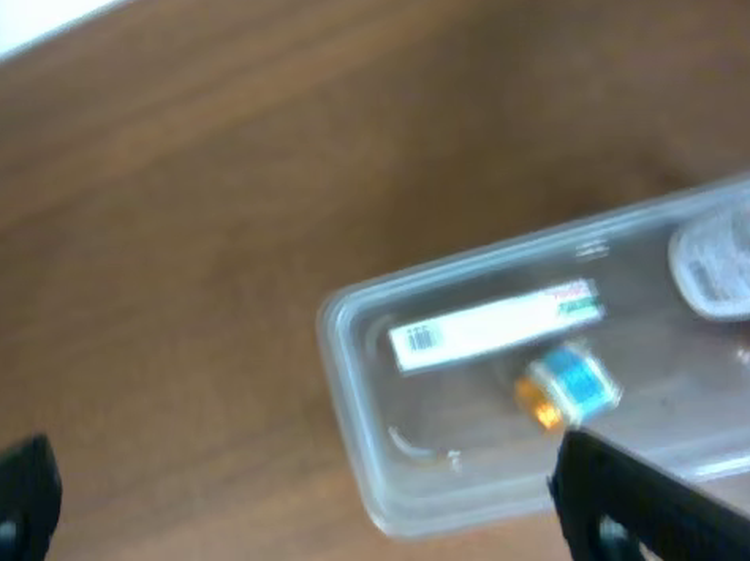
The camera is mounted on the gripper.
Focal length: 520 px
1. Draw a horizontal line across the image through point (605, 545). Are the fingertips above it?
Yes
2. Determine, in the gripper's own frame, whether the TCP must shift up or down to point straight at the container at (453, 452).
Down
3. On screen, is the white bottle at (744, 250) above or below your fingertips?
Above
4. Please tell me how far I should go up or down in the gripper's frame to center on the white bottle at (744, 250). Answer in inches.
Down: 1.3 in
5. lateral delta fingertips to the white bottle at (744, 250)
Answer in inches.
Right: 9.1 in
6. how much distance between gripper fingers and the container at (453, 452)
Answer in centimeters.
~29.1 cm
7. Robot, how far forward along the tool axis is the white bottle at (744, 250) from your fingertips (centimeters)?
~17.9 cm
